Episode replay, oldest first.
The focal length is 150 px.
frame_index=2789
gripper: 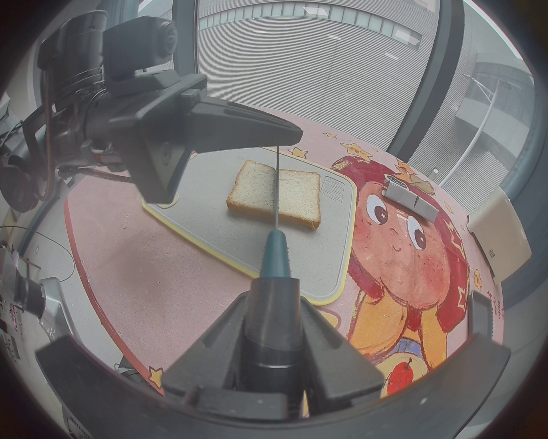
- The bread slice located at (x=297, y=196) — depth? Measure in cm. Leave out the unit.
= 16.3
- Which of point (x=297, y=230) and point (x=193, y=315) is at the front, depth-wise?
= point (x=193, y=315)
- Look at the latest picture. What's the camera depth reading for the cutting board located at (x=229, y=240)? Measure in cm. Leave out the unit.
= 13.8
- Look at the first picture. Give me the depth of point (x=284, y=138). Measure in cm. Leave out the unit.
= 9.1
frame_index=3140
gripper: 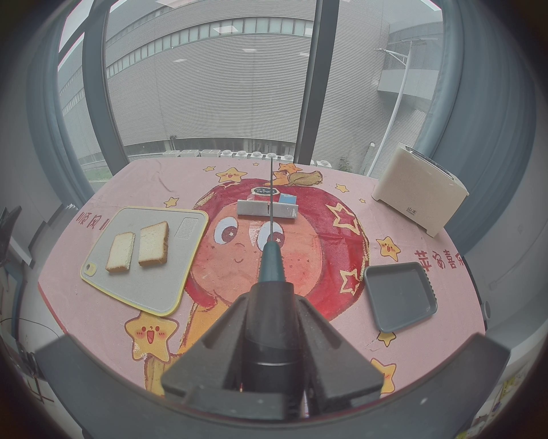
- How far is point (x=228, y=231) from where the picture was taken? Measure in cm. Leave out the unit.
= 25.8
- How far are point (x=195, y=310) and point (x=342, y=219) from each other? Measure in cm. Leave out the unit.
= 31.1
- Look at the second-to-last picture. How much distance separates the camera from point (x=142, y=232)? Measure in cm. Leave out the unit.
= 13.1
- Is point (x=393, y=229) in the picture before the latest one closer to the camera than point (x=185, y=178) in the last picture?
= yes
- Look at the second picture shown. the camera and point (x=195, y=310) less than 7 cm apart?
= no
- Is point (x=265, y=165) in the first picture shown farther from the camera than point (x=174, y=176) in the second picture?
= no
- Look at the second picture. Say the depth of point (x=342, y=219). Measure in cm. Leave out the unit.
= 30.2
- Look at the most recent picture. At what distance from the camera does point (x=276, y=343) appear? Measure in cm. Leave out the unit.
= 5.2
